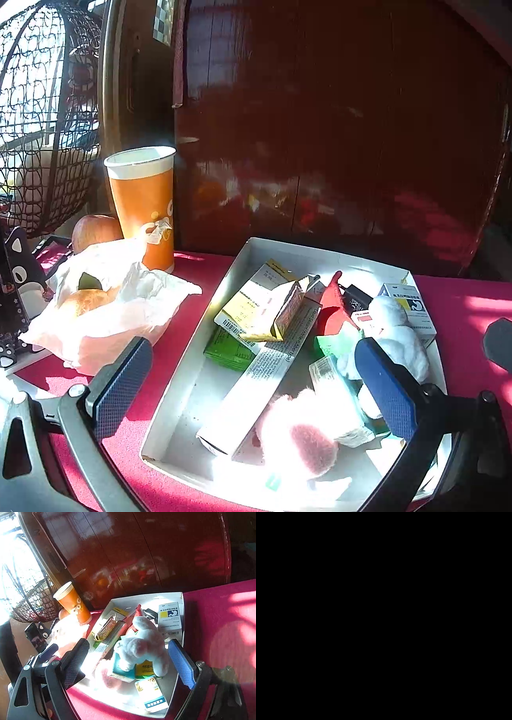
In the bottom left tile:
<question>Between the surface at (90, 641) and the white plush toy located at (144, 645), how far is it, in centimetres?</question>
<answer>~19.9 cm</answer>
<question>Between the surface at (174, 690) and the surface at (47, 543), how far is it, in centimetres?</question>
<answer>~62.6 cm</answer>
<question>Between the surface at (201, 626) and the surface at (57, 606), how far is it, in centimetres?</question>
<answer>~95.6 cm</answer>
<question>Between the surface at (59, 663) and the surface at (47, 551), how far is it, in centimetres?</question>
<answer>~49.5 cm</answer>
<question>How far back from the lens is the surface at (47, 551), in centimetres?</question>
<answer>~33.0 cm</answer>
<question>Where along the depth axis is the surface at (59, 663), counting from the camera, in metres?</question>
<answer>~0.071 m</answer>
